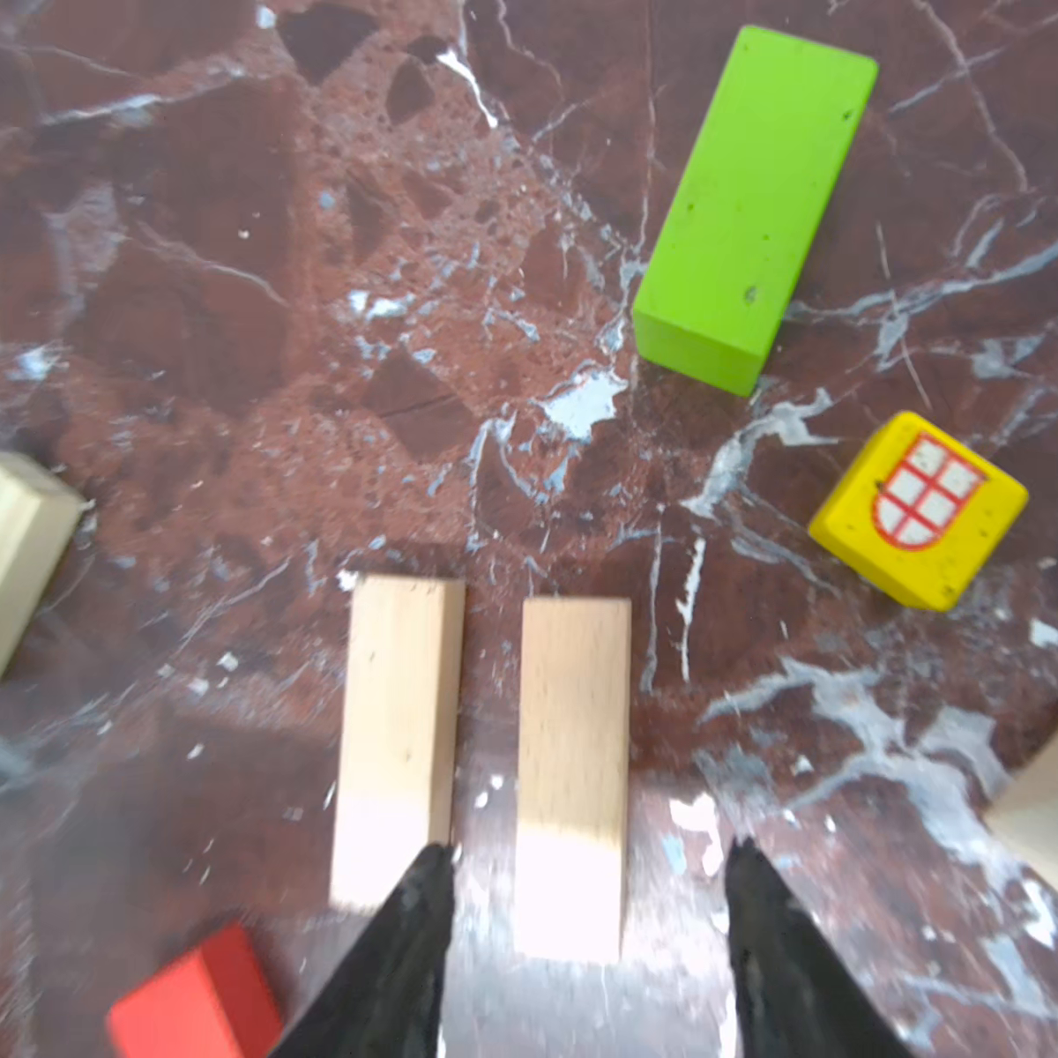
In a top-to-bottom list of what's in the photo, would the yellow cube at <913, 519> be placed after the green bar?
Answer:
Yes.
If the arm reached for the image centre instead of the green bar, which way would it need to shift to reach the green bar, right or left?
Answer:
Right.
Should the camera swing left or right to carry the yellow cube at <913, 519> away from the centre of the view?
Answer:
Left.
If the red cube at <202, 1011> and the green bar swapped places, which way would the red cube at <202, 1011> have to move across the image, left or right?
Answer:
Right.
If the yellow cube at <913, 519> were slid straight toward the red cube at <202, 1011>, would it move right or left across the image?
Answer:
Left.
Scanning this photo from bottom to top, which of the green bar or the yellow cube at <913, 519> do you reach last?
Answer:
The green bar.
